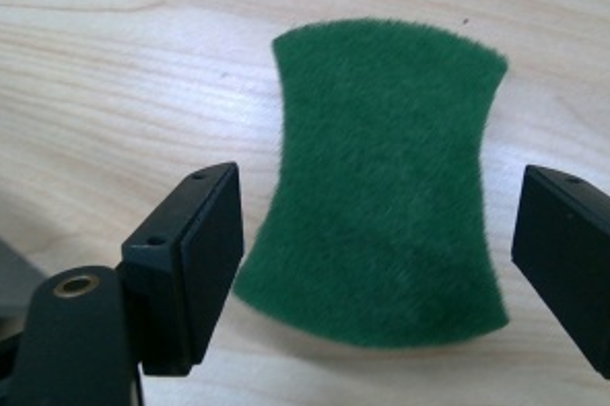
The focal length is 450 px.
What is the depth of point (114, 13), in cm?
18.0
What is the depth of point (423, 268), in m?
0.12
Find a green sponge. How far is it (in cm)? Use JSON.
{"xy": [367, 271], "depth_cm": 12.3}
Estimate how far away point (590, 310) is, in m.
0.08
